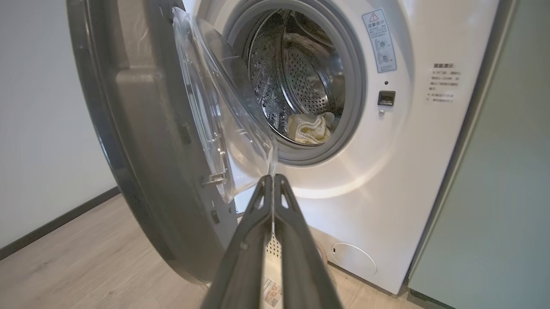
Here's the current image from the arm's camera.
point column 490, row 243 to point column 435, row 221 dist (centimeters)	7
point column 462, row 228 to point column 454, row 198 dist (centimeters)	5
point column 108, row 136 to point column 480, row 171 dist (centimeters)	39
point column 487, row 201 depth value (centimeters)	27
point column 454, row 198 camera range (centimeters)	29
